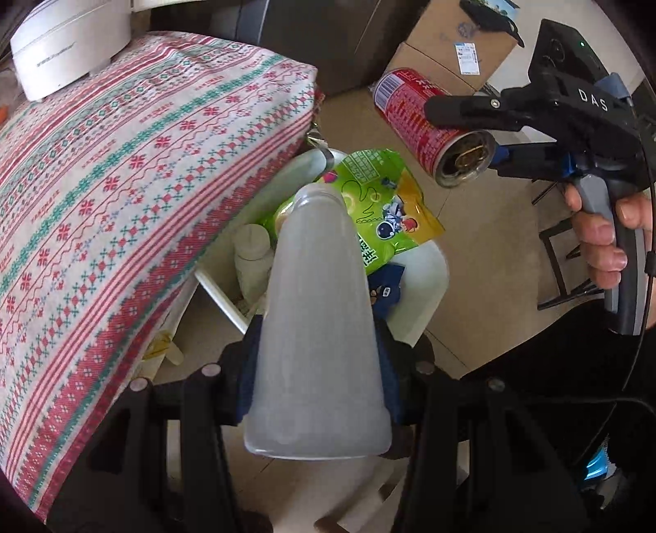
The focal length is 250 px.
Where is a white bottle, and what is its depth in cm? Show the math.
Pixel: (253, 254)
Edges: (251, 224), (257, 301)
Size in the image = √((257 − 251)² + (301 − 224)²) = 77 px
Actual size ≈ 8.5 cm
Depth = focal length × actual size / size in the image = 250 × 8.5 / 77 = 27.6 cm
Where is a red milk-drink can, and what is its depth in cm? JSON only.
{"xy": [454, 156], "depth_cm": 12.8}
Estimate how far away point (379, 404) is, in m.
0.075
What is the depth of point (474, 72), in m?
0.584
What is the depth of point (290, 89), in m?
0.220
